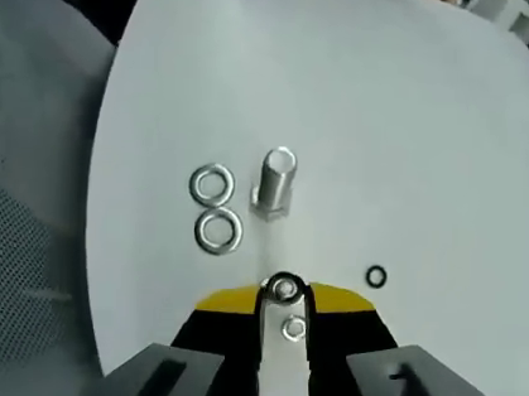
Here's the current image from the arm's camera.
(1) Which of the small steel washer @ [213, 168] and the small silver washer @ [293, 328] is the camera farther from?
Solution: small steel washer
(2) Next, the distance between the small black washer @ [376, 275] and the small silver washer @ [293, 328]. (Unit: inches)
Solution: 3.0
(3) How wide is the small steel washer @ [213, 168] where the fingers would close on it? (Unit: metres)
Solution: 0.036
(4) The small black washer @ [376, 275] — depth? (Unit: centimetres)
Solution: 18.8
